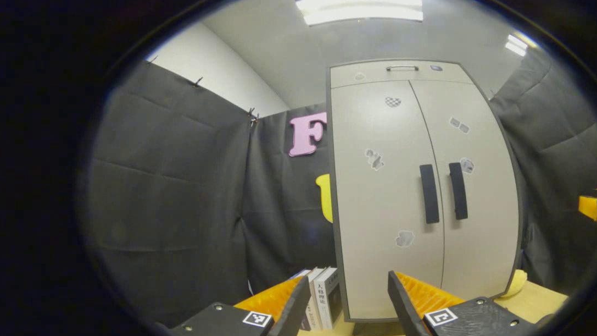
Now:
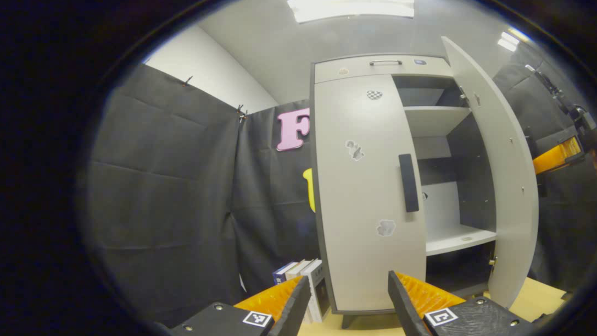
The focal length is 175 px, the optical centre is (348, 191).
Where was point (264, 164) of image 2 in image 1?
[277, 169]
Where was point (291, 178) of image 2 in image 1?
[304, 184]
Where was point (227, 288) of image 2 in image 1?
[235, 293]
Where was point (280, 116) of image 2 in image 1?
[293, 121]
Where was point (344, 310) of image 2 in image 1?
[356, 318]
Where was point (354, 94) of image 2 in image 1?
[372, 100]
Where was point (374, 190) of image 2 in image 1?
[393, 200]
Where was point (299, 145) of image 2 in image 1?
[311, 151]
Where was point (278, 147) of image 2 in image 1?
[291, 152]
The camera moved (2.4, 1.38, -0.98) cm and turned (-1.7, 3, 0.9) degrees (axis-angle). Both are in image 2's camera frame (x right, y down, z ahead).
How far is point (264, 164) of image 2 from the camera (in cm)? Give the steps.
Match in image 1: (277, 169)
Lens distortion: too large to triangulate
Estimated depth ≈ 101.9 cm
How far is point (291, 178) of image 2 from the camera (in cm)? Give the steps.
Match in image 1: (304, 184)
Lens distortion: small
Corrected for the turn = (304, 184) rotated by (1.7, -3, -0.9) degrees = (294, 179)
Shift in x = 294 - 291 = 3 px, too small to triangulate
Estimated depth ≈ 100.8 cm
